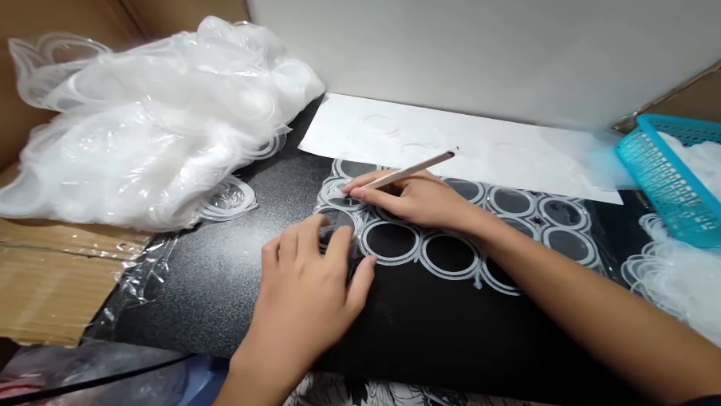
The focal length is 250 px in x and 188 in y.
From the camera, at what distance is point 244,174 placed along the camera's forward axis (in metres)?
0.320

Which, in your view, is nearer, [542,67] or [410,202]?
[410,202]

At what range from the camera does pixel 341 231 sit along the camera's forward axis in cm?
23.2

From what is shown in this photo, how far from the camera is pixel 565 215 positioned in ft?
1.168

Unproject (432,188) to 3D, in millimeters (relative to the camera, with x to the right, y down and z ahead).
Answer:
(71, -18, 254)

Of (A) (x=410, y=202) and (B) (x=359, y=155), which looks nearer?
(A) (x=410, y=202)

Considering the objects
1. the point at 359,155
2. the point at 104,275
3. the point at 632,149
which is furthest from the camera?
the point at 632,149

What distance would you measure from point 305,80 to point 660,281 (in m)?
0.573

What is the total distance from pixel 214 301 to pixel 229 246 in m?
0.071

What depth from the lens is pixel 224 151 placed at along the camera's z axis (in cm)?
28.0

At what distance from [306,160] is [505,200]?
0.282 m

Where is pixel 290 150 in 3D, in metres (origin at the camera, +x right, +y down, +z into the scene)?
(-0.101, -0.099, 0.351)

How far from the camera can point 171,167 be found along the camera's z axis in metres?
0.242

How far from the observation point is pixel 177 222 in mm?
252

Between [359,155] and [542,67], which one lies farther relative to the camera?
[542,67]

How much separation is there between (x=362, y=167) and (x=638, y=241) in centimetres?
38.7

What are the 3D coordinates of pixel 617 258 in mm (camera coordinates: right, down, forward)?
(318, 93, 329)

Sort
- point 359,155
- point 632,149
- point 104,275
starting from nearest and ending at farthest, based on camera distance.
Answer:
point 104,275
point 359,155
point 632,149

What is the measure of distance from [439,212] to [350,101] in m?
0.316

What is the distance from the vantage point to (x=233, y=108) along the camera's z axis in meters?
0.288

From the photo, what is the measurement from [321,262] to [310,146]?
0.763 feet

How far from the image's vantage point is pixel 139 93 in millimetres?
235

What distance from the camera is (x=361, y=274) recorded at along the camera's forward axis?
0.228 meters
